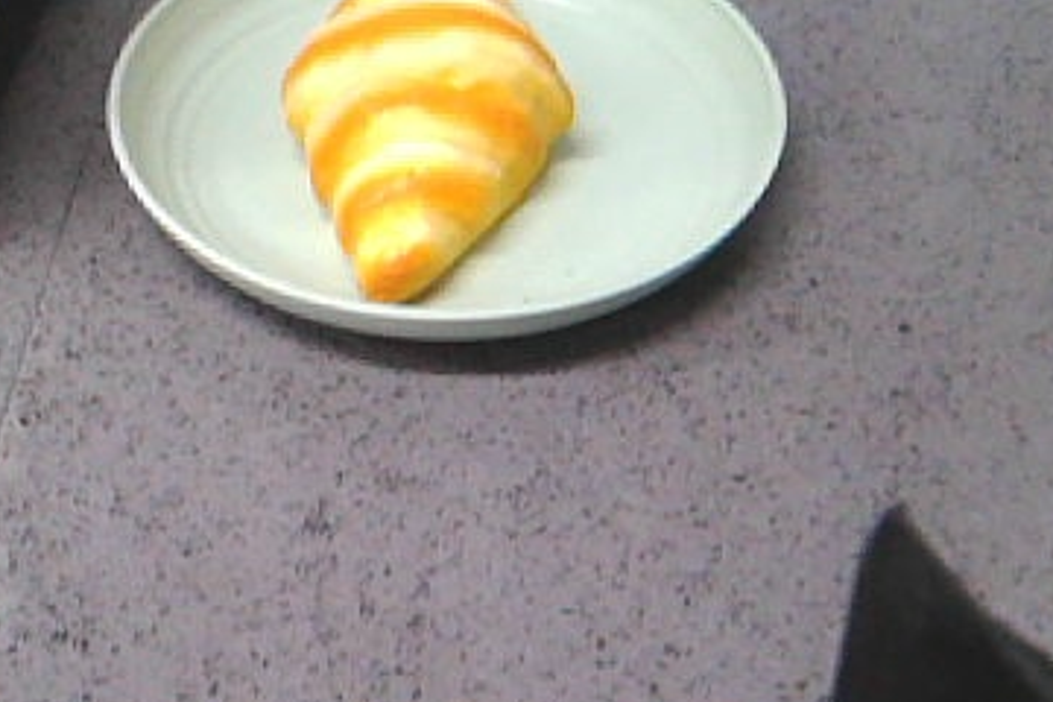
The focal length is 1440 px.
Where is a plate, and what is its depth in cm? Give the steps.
Pixel: (665, 162)
Edges: (109, 124), (785, 124)
Apparent size = 785 − 109 = 676 px
Real size ≈ 19.3 cm
Distance = focal length × real size / apparent size = 1440 × 19.3 / 676 = 41.1 cm
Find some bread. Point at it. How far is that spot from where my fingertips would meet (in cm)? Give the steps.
Where the fingertips would meet: at (411, 686), depth ≈ 11.7 cm
Bread: at (431, 106), depth ≈ 39.1 cm
Ahead = object depth − fingertip depth = 39.1 − 11.7 = 27.4 cm
Right of the fingertips ≈ 1.3 cm
Down from the fingertips ≈ -8.2 cm
Distance = √(ahead² + right² + down²) = √(27.4² + 1.3² + (-8.2)²) = 28.6 cm
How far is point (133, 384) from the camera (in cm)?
37.9
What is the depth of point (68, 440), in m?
0.366
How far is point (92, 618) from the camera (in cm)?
32.9
